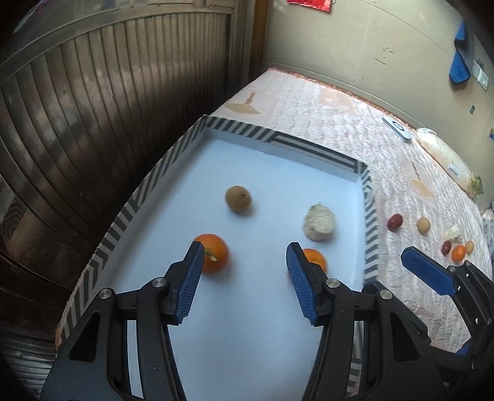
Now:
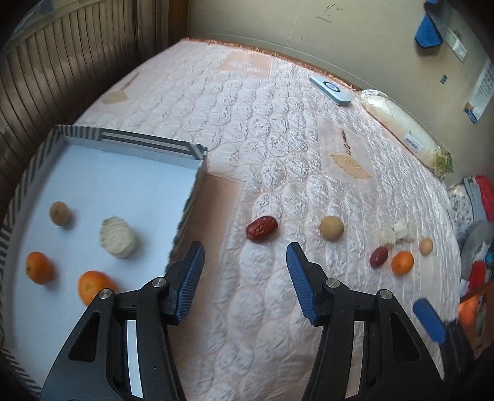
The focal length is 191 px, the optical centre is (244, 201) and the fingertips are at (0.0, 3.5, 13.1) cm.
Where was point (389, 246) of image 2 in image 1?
[450, 241]
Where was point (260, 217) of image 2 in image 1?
[394, 215]
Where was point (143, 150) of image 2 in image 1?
[312, 158]
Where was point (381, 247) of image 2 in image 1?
[447, 241]
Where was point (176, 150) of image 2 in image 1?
[343, 163]
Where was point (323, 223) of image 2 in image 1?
[420, 222]
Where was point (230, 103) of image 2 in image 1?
[346, 135]
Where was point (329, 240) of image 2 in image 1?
[421, 234]
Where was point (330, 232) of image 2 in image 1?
[423, 228]
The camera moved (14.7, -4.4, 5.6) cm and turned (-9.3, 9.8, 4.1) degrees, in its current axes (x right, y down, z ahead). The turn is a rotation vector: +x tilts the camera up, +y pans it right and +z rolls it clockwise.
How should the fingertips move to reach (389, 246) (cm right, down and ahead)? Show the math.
Match in image 1: (450, 241)
Lens distortion: too large to triangulate
Depth ≈ 18.2 cm
Right of the camera ≈ 18.1 cm
Down from the camera ≈ 5.5 cm
Offset = (right, down, depth) − fingertips = (18.1, 5.5, 18.2) − (0.0, 3.5, 13.1) = (18.1, 2.0, 5.1) cm
Between the fingers? no
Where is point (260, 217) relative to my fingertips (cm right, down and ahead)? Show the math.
Match in image 1: (394, 215)
Lens distortion: too large to triangulate
Depth ≈ 16.7 cm
Right of the camera = (x − centre x) × depth / focal length = (260 − 244) × 16.7 / 191 = 1.4 cm
Down from the camera = (y − centre y) × depth / focal length = (217 − 201) × 16.7 / 191 = 1.4 cm
Offset = (right, down, depth) − fingertips = (1.4, 1.4, 16.7) − (0.0, 3.5, 13.1) = (1.4, -2.1, 3.6) cm
Between the fingers? no
